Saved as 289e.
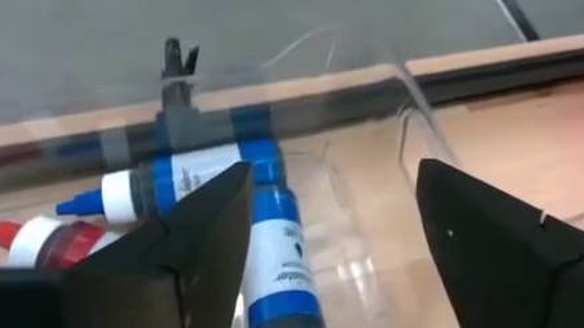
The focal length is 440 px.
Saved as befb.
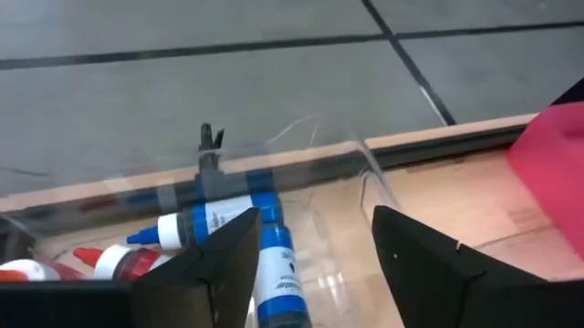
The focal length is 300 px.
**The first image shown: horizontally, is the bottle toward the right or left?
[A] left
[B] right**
A

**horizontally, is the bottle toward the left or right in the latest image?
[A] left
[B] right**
A

